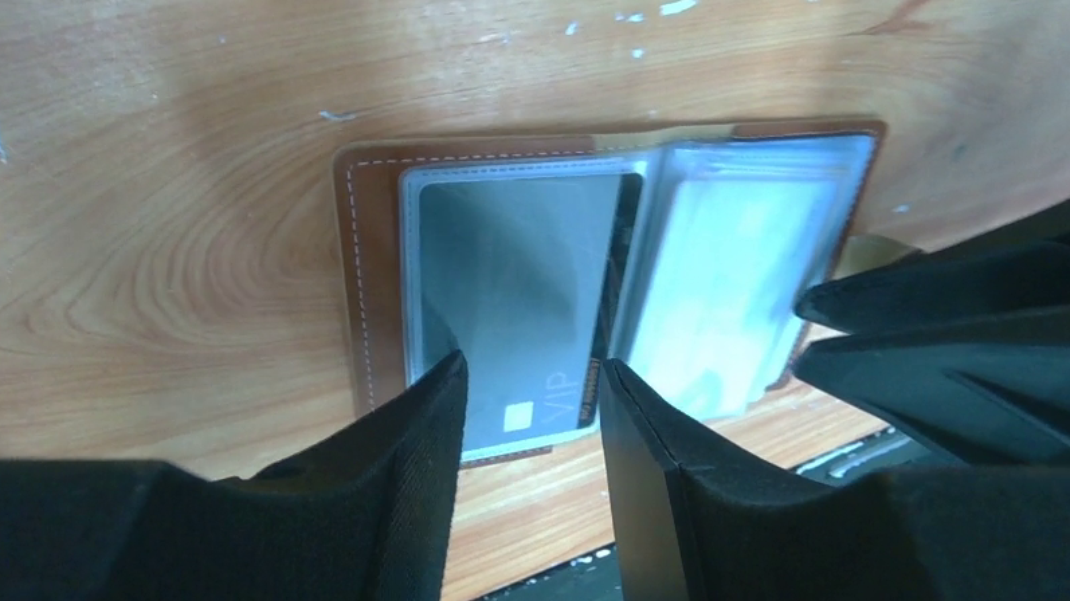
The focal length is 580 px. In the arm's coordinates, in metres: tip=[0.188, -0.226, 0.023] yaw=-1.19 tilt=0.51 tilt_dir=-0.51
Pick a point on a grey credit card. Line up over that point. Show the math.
Grey credit card: at (521, 290)
Spot straight below the gripper: (515, 342)
Gap right in the picture ~ 0.002 m
Gap up in the picture ~ 0.016 m
Picture right, in the arm's axes = (cos(yaw), sin(yaw)) = (cos(-1.19), sin(-1.19)) = (0.372, -0.928)
Picture up, in the arm's axes = (-sin(yaw), cos(yaw)) = (0.928, 0.372)
Move = gap right * picture right + gap up * picture up = 0.002 * (0.372, -0.928) + 0.016 * (0.928, 0.372) = (0.016, 0.004) m
New position = tip + move = (0.188, -0.226) + (0.016, 0.004) = (0.204, -0.222) m
Length of the move = sqrt(0.016**2 + 0.004**2) = 0.016 m
Lined up before the move (within 0.02 m)? 0.016 < 0.02, so yes
